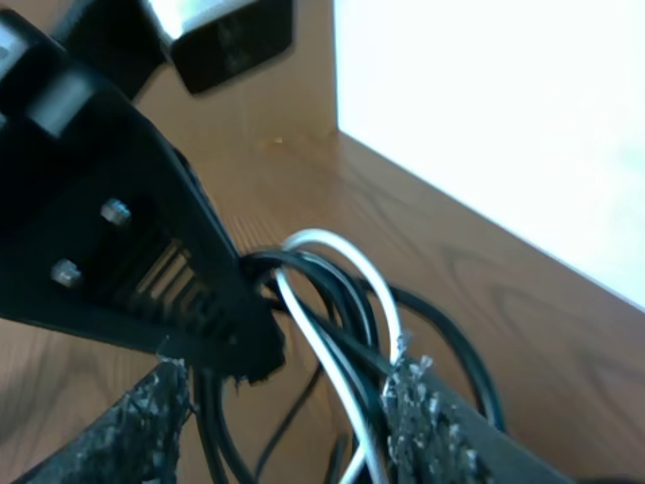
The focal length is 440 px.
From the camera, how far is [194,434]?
37.5 cm

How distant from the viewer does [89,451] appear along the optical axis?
5.9 centimetres

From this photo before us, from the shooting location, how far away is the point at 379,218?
2.189ft

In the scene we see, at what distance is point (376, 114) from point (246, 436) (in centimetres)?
64.8

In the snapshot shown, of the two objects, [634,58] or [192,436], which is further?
[634,58]

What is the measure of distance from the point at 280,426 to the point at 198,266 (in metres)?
0.302

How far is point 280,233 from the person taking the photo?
25.37 inches

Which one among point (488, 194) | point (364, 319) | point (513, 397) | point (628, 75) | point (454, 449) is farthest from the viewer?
point (488, 194)

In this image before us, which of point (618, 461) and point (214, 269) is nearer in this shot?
point (214, 269)

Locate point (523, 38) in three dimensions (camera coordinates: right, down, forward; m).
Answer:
(0.228, -0.233, 0.520)

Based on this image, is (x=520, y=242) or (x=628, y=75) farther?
(x=520, y=242)

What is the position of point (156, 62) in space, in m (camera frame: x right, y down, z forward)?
(-0.059, -0.064, 0.149)

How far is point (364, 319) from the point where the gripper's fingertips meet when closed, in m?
0.042

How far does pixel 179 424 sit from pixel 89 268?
51 mm

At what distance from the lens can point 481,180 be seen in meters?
0.644

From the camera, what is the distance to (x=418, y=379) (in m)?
0.084

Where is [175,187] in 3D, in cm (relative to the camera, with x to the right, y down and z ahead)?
(-4.0, -1.5, 11.6)

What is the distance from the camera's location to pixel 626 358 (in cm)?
43.1

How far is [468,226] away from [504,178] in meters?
0.080

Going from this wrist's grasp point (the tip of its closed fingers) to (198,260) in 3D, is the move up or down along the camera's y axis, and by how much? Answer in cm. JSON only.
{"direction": "up", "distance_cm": 2.9}

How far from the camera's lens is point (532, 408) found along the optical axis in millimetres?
390

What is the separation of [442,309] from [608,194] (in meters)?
0.206

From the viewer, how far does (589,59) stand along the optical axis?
18.12 inches

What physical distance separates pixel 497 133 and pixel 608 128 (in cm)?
14.3

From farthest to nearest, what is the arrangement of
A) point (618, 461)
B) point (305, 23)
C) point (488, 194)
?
point (305, 23), point (488, 194), point (618, 461)

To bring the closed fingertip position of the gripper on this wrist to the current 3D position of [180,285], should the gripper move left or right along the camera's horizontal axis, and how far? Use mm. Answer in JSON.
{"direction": "left", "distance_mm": 31}

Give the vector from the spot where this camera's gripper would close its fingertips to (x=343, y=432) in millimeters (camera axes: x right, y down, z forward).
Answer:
(27, 128, 281)
